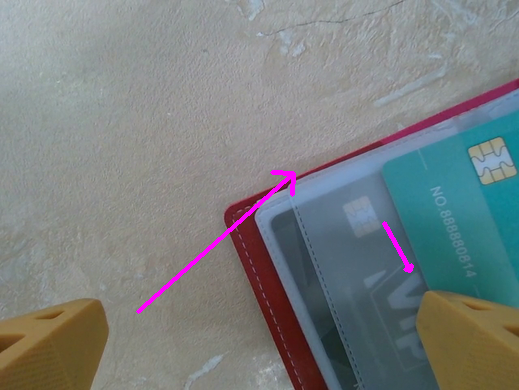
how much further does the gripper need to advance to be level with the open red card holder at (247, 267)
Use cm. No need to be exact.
2 cm

